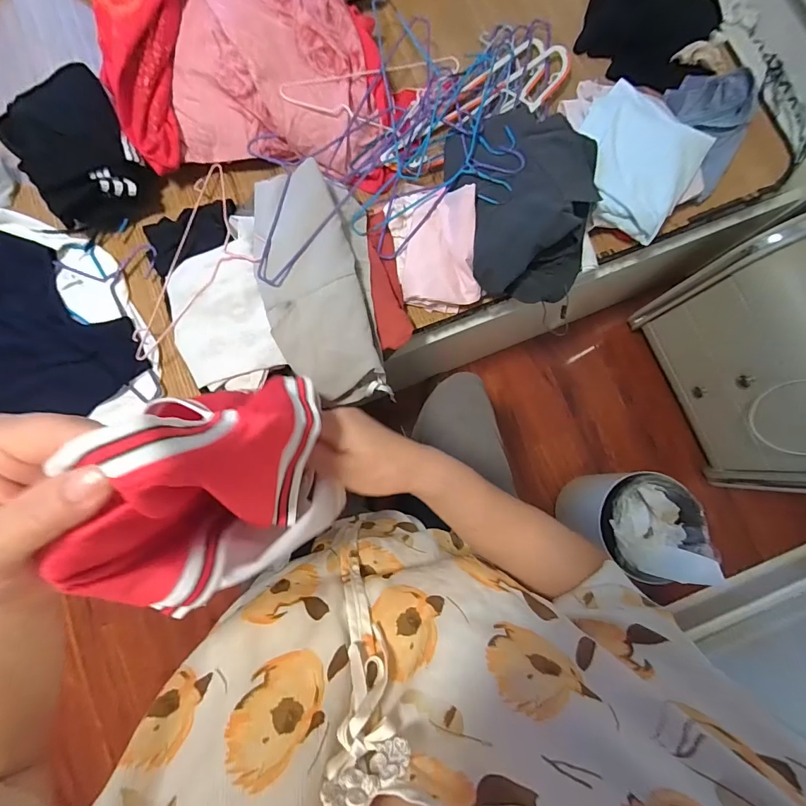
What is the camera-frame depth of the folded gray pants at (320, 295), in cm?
63.9
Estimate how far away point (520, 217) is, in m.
0.622
